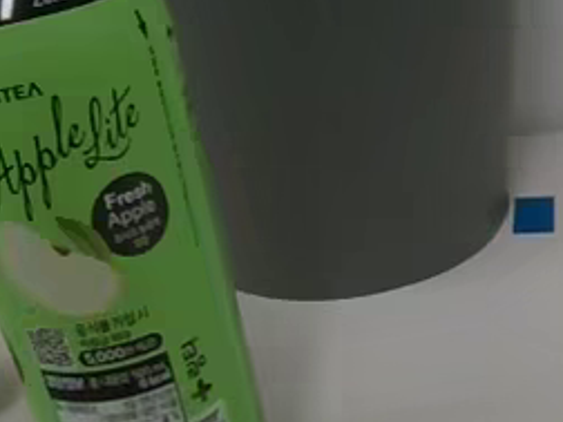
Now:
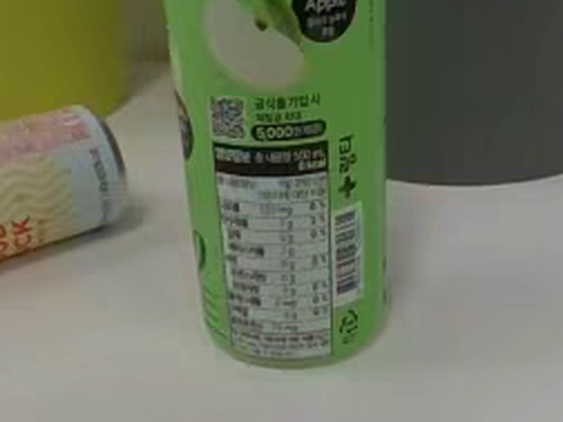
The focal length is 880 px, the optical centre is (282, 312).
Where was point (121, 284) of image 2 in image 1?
out of view
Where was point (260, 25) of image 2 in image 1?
[61, 251]
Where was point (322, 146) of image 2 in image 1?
[162, 358]
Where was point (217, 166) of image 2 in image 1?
[52, 394]
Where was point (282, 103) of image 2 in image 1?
[106, 326]
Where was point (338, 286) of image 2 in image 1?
out of view
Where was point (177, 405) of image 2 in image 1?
out of view
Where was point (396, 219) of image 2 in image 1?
[287, 353]
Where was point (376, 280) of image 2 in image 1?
out of view
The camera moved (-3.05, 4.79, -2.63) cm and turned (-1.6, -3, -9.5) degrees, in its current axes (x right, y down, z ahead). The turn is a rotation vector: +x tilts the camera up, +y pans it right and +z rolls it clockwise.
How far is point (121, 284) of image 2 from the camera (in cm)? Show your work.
Same point in image 1: out of view, so can't triangulate
Estimated depth ~ 34.2 cm
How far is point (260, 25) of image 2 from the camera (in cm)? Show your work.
Same point in image 1: (61, 251)
Lens distortion: small
With the camera's turn undone = (61, 251) rotated by (1.6, 3, 9.5) degrees = (124, 196)
Parallax in y = 196 - 25 = 171 px
Pixels from centre = 196 - 312 = -116 px
Depth = (focal length * move down - pixels from centre * move ahead) / parallax = (880 * 4.79 - (-116) * (-2.63)) / 171 = (4215.2 - 305.08) / 171 = 3910.12 / 171 = 22.9 cm
